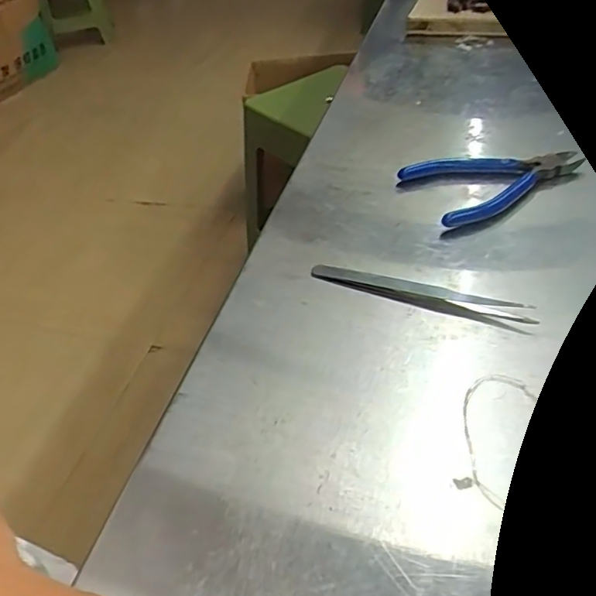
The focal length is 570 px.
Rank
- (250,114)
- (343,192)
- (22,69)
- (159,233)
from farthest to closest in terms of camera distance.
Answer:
(22,69) > (159,233) > (250,114) > (343,192)

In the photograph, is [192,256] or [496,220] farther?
[192,256]

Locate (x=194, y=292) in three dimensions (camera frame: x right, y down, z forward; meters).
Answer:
(-0.240, -0.012, 1.334)

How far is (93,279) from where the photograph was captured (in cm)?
155.7

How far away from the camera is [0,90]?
2272 millimetres

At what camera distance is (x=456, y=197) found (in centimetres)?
40.9

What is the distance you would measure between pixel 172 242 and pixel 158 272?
105 millimetres

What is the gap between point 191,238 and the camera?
1508 millimetres

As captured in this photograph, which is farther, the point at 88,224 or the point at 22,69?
the point at 22,69

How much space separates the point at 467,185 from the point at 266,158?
78.3 cm

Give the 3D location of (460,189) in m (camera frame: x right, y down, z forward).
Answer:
(0.118, -0.079, 0.416)

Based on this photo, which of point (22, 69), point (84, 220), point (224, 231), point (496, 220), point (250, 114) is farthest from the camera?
point (22, 69)

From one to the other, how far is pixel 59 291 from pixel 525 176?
4.604 feet

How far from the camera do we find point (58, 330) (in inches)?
57.15

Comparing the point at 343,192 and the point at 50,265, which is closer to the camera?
the point at 343,192

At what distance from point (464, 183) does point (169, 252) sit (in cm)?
121.3

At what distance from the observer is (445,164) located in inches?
16.63

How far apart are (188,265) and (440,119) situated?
1.016m

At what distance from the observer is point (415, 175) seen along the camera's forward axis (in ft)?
1.383

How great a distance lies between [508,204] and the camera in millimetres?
386

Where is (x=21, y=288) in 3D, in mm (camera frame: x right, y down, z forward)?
(-755, -26, 1564)

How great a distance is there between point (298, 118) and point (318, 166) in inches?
24.28

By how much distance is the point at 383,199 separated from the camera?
413 mm
